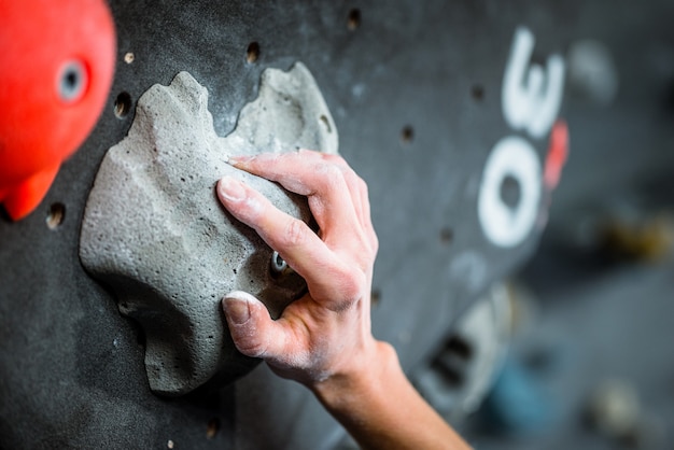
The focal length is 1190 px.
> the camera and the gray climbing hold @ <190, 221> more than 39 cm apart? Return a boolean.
true
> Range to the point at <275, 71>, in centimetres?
86.2 cm
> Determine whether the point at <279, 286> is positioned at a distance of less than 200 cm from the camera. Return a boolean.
true
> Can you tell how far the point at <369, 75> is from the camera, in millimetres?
957 mm
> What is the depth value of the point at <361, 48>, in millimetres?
946 mm
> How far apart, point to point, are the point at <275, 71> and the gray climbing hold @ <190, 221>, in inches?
6.0 in
